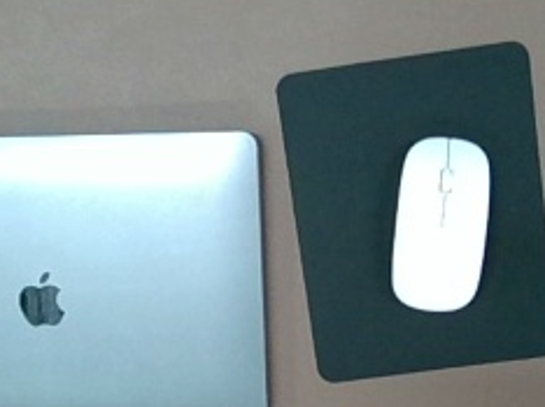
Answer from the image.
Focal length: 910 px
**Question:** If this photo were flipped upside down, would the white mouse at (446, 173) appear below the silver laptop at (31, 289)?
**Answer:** Yes

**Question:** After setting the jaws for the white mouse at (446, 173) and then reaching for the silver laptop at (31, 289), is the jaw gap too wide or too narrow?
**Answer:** Too narrow

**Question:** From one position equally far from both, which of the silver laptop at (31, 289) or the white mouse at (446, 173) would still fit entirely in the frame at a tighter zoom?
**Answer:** The white mouse

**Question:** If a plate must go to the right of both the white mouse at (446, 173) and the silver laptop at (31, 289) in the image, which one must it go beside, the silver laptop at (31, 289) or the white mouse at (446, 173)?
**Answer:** The white mouse

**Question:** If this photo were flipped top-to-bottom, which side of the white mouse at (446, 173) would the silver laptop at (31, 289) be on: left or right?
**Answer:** Left

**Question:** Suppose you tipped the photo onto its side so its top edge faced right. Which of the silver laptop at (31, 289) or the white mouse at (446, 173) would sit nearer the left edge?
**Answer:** The silver laptop

